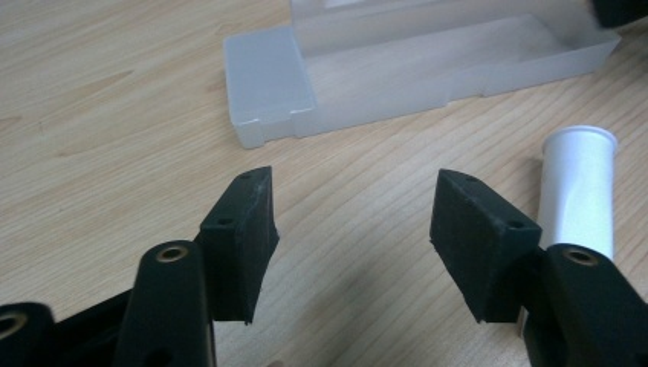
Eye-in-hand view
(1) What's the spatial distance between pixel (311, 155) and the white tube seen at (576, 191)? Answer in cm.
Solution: I get 11.7 centimetres.
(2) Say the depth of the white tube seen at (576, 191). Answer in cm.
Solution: Somewhere near 12.9 centimetres.
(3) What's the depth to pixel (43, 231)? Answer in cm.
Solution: The camera is 16.2 centimetres from pixel (43, 231).
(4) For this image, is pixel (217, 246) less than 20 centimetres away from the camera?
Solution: yes
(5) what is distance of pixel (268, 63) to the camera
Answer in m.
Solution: The depth is 0.189 metres.
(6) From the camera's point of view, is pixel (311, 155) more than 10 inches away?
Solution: no
